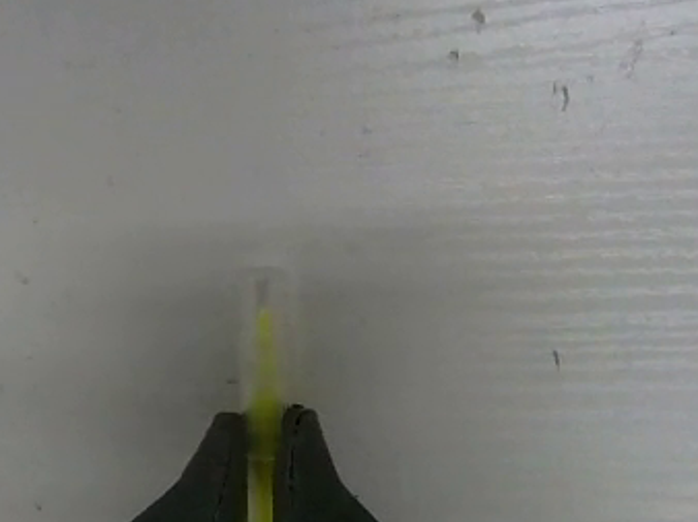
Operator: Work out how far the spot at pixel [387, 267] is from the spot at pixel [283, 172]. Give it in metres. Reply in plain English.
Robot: Straight-line distance, the spot at pixel [387, 267] to the spot at pixel [283, 172]: 0.025 metres.
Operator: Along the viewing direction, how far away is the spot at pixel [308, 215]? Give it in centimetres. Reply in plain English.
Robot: The distance between the lens and the spot at pixel [308, 215] is 14.6 centimetres.
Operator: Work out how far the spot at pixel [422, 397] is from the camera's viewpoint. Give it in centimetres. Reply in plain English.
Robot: The spot at pixel [422, 397] appears at a camera distance of 14.8 centimetres.
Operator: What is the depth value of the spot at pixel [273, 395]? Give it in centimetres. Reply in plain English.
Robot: Seen from the camera, the spot at pixel [273, 395] lies at a depth of 15.1 centimetres.
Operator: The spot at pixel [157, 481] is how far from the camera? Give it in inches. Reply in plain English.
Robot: From the lens, the spot at pixel [157, 481] is about 6.2 inches away.
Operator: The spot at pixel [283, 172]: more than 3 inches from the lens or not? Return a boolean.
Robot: True
